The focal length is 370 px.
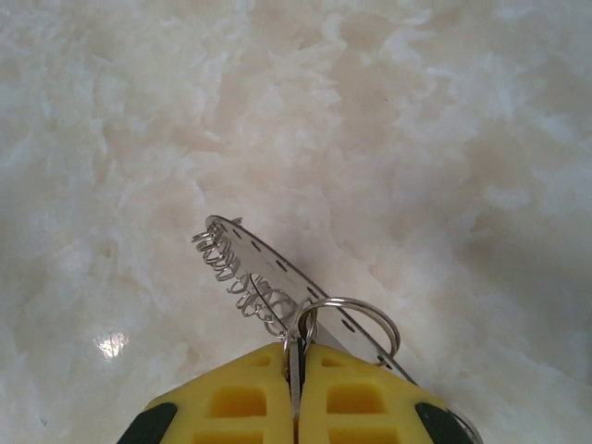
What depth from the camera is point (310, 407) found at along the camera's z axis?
64 millimetres

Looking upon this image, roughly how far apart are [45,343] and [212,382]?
0.23 meters

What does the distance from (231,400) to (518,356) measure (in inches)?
7.15

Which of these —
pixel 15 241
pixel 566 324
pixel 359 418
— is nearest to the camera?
pixel 359 418

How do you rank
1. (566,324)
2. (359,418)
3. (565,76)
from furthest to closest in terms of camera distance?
1. (565,76)
2. (566,324)
3. (359,418)

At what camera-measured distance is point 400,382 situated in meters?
0.07

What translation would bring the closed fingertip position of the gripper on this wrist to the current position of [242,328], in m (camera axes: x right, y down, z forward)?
(-0.033, 0.027, 0.126)

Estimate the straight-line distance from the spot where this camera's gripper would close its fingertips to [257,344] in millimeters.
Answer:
129

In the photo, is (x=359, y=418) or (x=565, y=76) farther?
(x=565, y=76)

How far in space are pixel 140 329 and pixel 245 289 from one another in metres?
0.07

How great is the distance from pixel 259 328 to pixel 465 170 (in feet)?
0.52

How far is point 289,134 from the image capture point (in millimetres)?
251

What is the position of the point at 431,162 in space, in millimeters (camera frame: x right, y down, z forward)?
(86, -40, 229)

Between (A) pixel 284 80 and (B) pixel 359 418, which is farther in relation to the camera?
(A) pixel 284 80

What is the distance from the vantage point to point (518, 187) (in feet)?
0.71

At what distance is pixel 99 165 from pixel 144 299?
0.361 feet

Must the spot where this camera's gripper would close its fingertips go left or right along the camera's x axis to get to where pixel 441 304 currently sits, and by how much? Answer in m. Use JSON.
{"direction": "right", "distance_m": 0.082}

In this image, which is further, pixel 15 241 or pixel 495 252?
pixel 15 241

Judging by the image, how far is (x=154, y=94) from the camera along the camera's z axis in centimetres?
27.9

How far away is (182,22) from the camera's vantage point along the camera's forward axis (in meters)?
0.29

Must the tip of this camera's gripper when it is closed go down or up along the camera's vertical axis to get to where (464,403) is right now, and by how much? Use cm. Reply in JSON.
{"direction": "down", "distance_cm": 5.9}

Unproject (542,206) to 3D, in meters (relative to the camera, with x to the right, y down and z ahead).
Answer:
(0.145, -0.011, 0.212)

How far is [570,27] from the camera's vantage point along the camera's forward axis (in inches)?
9.44

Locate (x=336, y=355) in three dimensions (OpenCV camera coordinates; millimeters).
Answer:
(9, 30, 83)

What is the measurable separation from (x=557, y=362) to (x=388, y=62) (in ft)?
0.69

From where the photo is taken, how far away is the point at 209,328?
0.730 ft

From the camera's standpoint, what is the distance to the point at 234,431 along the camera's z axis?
59 mm
